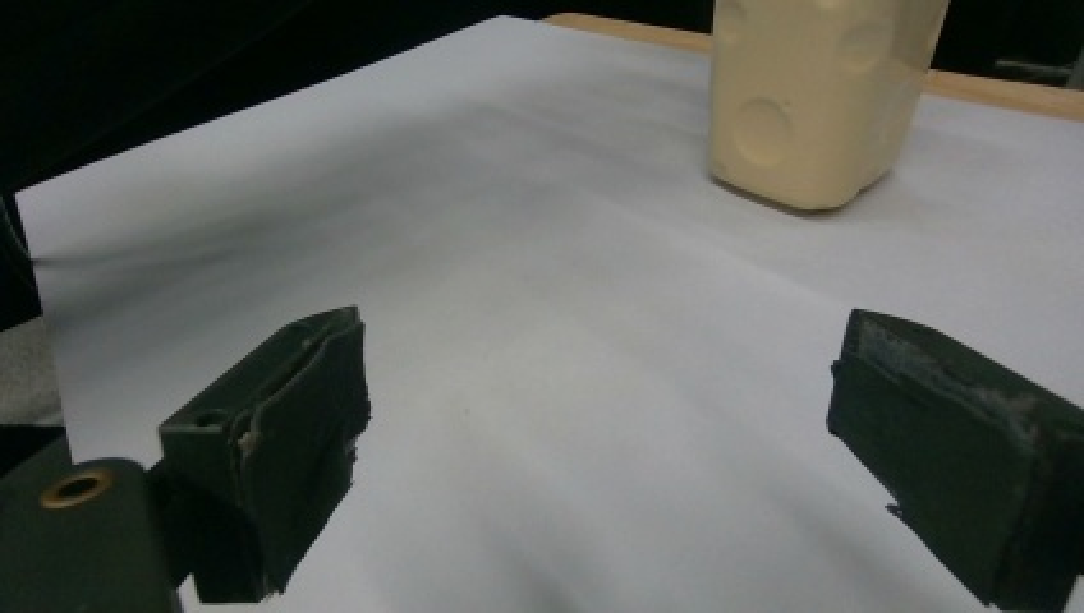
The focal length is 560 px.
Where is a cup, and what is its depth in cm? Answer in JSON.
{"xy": [819, 103], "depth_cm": 24.0}
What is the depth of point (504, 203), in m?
0.33
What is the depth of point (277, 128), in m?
0.47
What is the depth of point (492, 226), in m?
0.32
